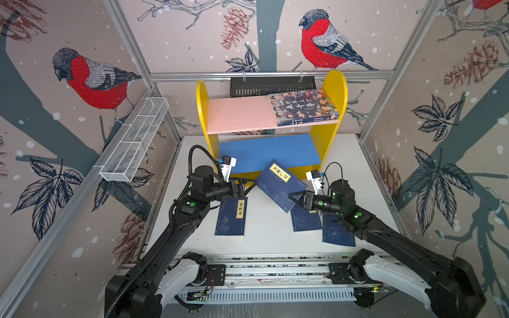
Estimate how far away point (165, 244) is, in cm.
46.2
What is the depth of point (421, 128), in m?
0.789
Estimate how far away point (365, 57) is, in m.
0.905
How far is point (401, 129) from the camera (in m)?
0.925
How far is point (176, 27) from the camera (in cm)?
81.3
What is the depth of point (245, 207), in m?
0.914
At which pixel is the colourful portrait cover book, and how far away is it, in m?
(307, 106), 0.734 m
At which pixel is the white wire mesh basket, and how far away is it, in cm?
(123, 162), 71.5 cm
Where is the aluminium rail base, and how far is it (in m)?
(270, 278), 0.744 m
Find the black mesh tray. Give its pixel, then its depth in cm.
(252, 86), 96.2 cm
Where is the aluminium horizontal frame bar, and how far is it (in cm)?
(277, 76), 95.8 cm
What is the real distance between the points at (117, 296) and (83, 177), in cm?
43.2
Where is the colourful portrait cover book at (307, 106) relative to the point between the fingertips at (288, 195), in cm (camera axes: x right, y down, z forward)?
6.8, -34.2, -1.0
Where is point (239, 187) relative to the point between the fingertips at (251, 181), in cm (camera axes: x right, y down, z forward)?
-3.6, 0.4, -9.3
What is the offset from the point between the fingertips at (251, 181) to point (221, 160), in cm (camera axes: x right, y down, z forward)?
-10.4, -8.2, -5.8
